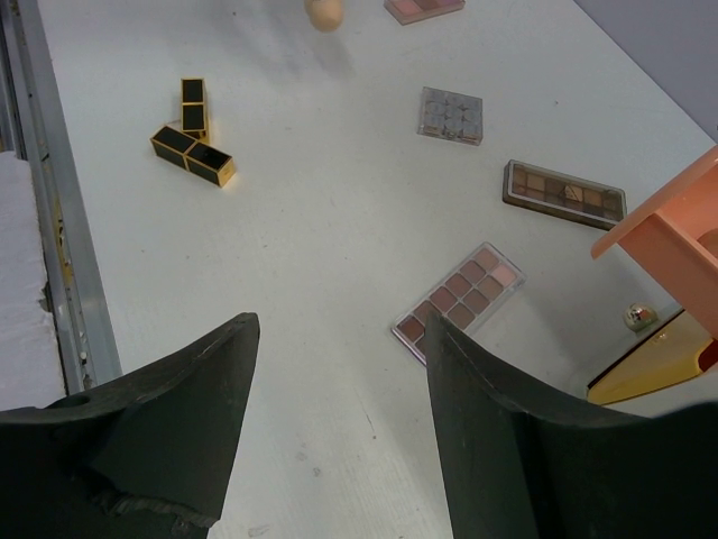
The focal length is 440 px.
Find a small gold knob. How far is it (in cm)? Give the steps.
Position in the image: (638, 317)
Edges: (626, 324), (652, 309)
Size in the image = sqrt((652 - 626)^2 + (324 - 309)^2) = 30 px
Physical size ≈ 2.2 cm
Depth = focal length * physical size / size in the image = 440 * 2.2 / 30 = 32.3 cm
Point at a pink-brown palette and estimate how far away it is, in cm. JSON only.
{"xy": [460, 294], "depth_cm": 38.6}
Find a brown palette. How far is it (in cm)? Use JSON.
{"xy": [564, 193], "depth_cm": 45.6}
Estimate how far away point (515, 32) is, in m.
0.592
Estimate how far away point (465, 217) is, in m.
0.432
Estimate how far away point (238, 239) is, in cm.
38.8
